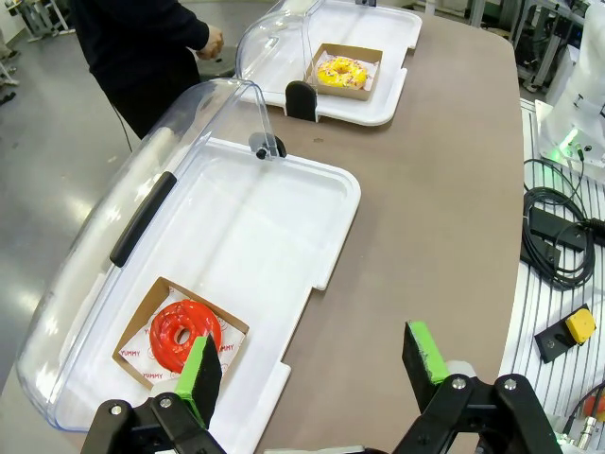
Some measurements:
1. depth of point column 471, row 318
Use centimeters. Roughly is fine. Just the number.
40
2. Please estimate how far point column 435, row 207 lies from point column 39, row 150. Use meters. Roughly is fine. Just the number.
2.68
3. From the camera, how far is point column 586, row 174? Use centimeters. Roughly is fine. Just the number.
63
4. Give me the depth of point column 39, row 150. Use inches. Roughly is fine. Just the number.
78
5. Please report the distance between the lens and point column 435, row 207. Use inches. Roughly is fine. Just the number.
19
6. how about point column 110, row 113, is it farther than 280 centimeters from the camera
No
